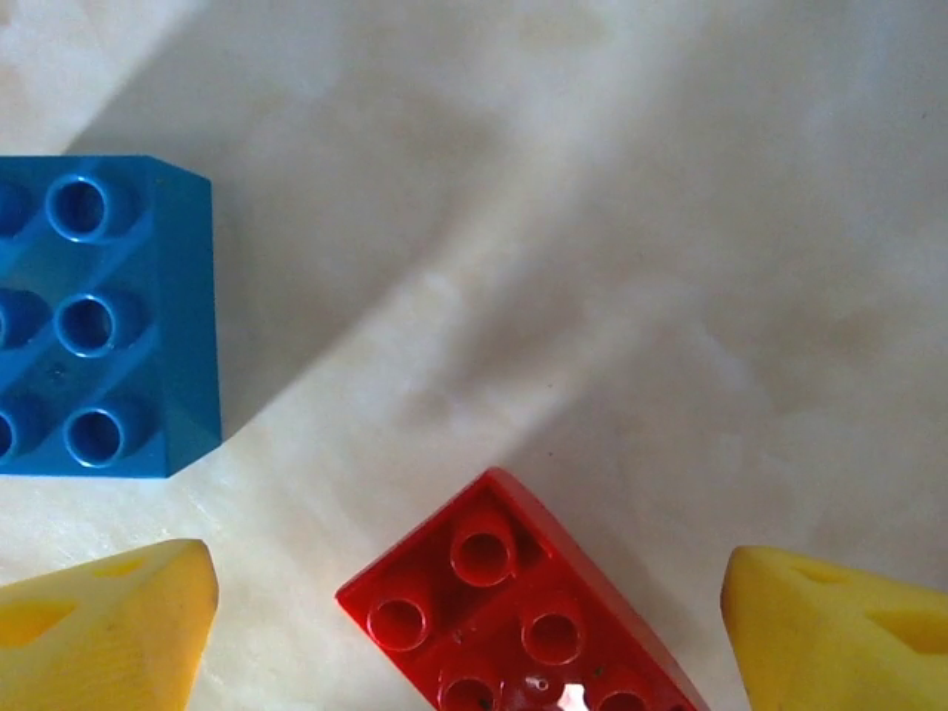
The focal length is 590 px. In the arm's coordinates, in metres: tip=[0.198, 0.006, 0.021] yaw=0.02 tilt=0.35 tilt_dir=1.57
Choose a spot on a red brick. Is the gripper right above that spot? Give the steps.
Red brick: at (511, 622)
Spot straight below the gripper: (469, 573)
Gap right in the image ≈ 0.006 m
Gap up in the image ≈ -0.005 m
Image right, in the arm's axes = (cos(yaw), sin(yaw)) = (cos(0.02), sin(0.02)) = (1.000, 0.020)
Image up, in the arm's axes = (-sin(yaw), cos(yaw)) = (-0.020, 1.000)
Move = gap right * image right + gap up * image up = 0.006 * (1.000, 0.020) + (-0.005) * (-0.020, 1.000) = (0.006, -0.005) m
Goal = tip + move = (0.198, 0.006) + (0.006, -0.005) = (0.204, 0.001) m
Length of the move = sqrt(0.006^2 + (-0.005)^2) = 0.008 m
Lined up (within 0.02 m)? 0.008 < 0.02, so yes
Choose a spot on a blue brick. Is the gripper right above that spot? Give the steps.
Blue brick: at (104, 319)
Spot straight below the gripper: (469, 573)
Gap right in the image ≈ -0.054 m
Gap up in the image ≈ 0.040 m
Image right, in the arm's axes = (cos(yaw), sin(yaw)) = (cos(0.02), sin(0.02)) = (1.000, 0.020)
Image up, in the arm's axes = (-sin(yaw), cos(yaw)) = (-0.020, 1.000)
Move = gap right * image right + gap up * image up = -0.054 * (1.000, 0.020) + 0.040 * (-0.020, 1.000) = (-0.055, 0.039) m
Goal = tip + move = (0.198, 0.006) + (-0.055, 0.039) = (0.143, 0.045) m
Length of the move = sqrt((-0.055)^2 + 0.039^2) = 0.067 m
Lined up (within 0.02 m)? 0.067 >= 0.02, so no
